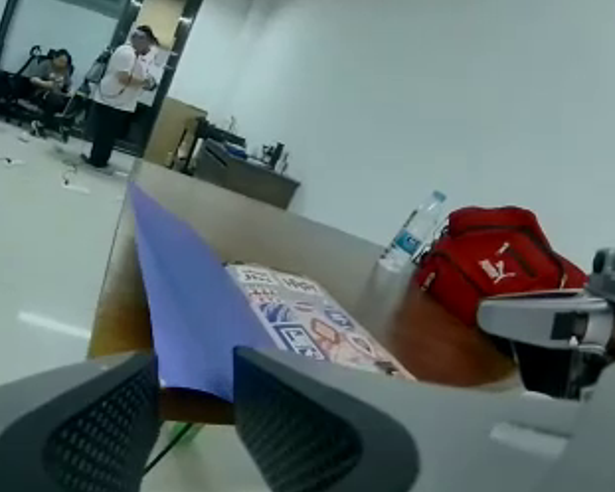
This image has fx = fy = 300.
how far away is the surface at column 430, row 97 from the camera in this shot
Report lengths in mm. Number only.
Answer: 1236
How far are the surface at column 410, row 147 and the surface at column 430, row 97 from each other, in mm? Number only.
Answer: 229
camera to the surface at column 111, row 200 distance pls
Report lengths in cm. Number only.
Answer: 188.9
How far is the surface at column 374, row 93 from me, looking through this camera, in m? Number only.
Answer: 1.501
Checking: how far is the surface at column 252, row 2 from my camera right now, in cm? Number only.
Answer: 315.2
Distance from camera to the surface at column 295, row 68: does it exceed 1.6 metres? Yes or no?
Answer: yes
